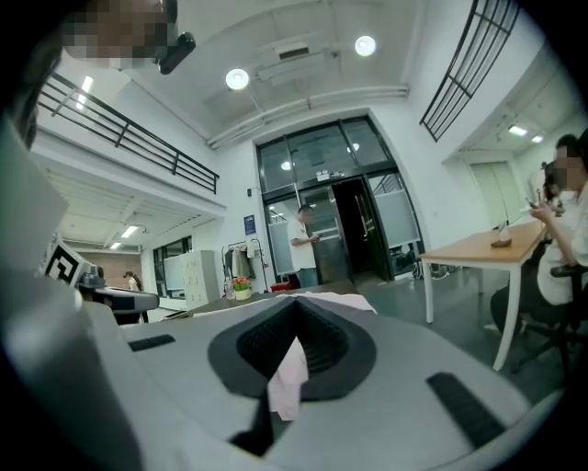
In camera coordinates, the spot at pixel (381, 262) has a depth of two hundred seventy-seven centimetres.
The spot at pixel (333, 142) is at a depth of three hundred thirty-nine centimetres.
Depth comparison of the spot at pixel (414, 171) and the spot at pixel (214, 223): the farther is the spot at pixel (214, 223).
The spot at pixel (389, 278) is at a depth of two hundred fifty-eight centimetres.
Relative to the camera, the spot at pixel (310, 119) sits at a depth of three hundred twenty-four centimetres.
